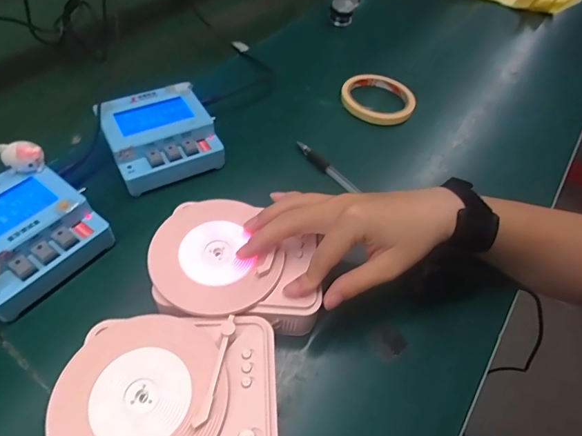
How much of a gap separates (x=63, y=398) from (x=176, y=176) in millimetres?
222

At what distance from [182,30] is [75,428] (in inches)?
20.46

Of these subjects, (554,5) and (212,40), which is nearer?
(212,40)

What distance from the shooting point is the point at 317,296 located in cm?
29.3

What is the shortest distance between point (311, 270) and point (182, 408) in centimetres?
12.2

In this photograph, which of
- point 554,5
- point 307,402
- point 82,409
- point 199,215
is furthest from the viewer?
point 554,5

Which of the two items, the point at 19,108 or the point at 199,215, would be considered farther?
the point at 19,108

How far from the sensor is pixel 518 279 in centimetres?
35.3

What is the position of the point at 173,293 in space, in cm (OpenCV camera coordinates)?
(-8.4, 5.4, 27.9)

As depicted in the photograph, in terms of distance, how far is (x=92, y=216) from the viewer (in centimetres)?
33.5

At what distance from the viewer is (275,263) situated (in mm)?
297

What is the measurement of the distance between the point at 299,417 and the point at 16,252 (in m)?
0.246

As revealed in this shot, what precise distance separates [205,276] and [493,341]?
0.813 feet

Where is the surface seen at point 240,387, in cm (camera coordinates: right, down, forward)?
(-3.2, 10.8, 25.1)

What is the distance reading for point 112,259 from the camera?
368 millimetres

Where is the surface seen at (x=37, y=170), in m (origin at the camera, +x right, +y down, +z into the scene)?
(-0.217, -0.041, 0.334)

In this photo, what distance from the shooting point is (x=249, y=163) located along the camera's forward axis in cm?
45.9

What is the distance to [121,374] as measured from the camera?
24.4 centimetres

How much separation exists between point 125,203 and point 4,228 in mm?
101

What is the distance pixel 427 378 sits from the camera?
31.2 centimetres

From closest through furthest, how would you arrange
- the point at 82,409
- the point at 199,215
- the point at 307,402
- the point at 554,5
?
the point at 82,409 → the point at 307,402 → the point at 199,215 → the point at 554,5

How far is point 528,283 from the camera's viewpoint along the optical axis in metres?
0.351
